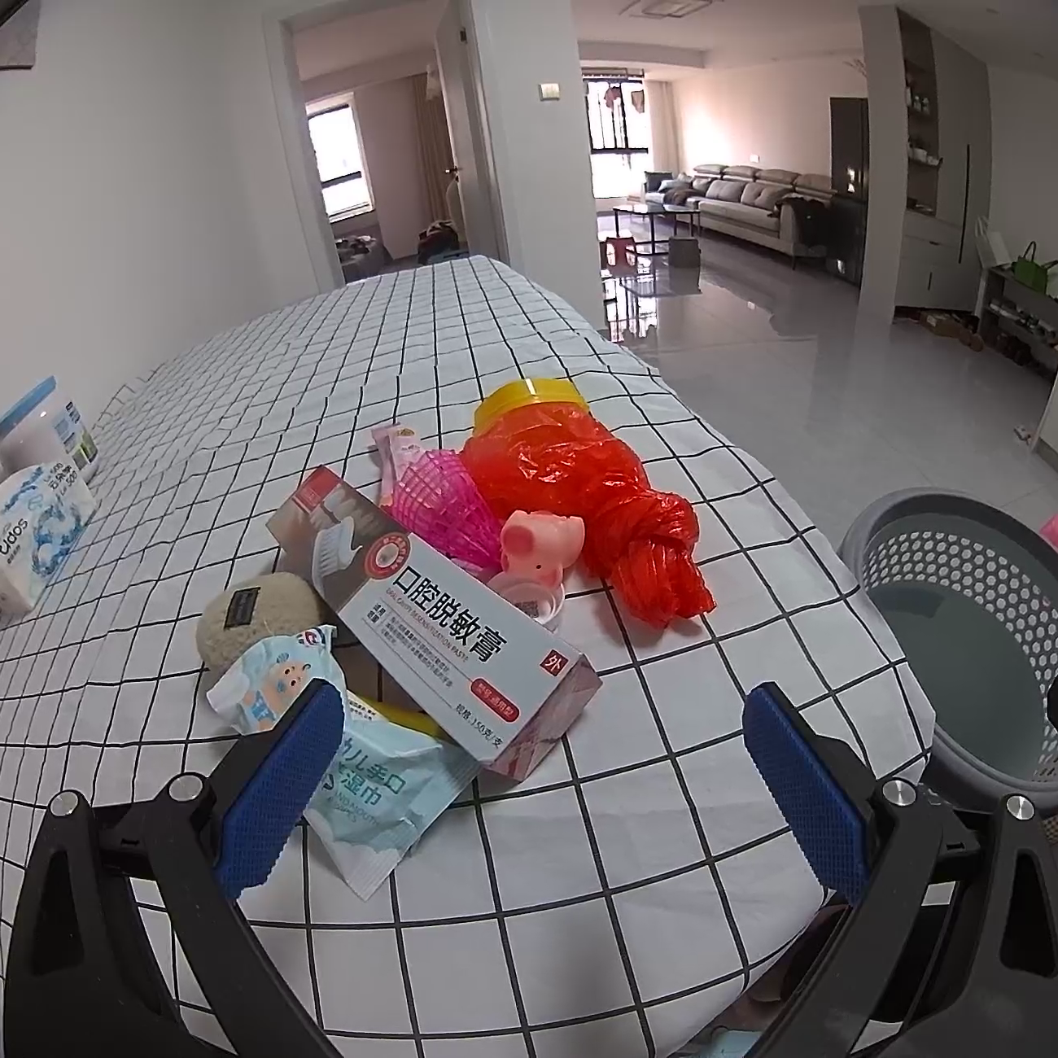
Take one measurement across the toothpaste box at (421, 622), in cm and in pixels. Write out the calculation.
Real span ≈ 5.1 cm
Edge pixels: (382, 666), (466, 573)
Span in the image = √((466 − 382)² + (666 − 573)²) = 125 px
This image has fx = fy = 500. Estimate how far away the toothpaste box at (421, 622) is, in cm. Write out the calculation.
Distance = focal length × real span / span in the image = 500 × 5.1 / 125 = 20.4 cm
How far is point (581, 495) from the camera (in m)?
0.25
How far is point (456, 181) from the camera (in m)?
2.41
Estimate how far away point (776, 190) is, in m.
3.62
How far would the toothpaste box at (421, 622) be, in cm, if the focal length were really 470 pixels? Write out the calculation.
Distance = focal length × real span / span in the image = 470 × 5.1 / 125 = 19.2 cm
